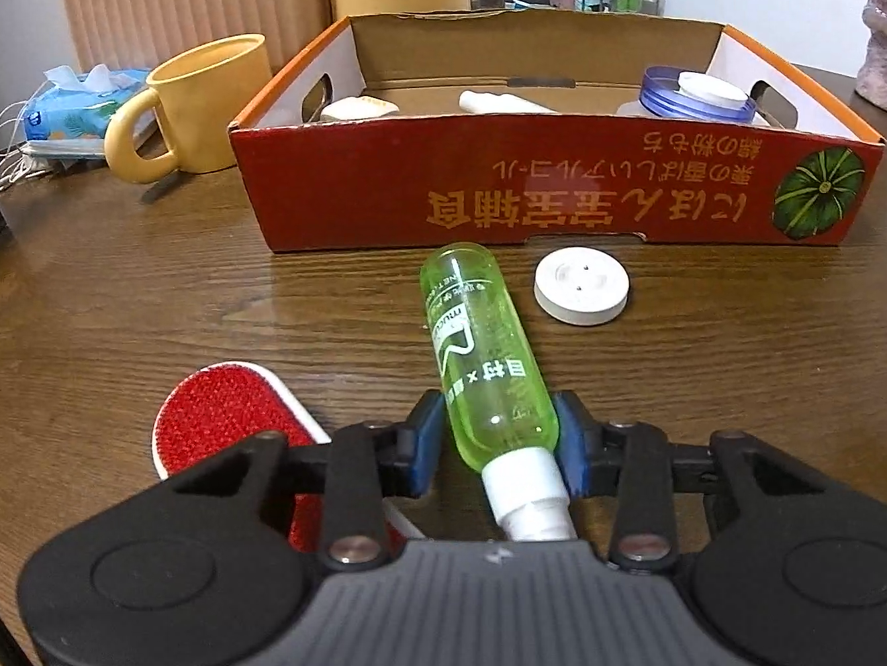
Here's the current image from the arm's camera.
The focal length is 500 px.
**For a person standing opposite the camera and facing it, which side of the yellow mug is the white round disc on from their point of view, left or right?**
Left

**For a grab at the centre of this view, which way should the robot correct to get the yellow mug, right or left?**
Left

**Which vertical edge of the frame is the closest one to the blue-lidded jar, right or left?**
Right

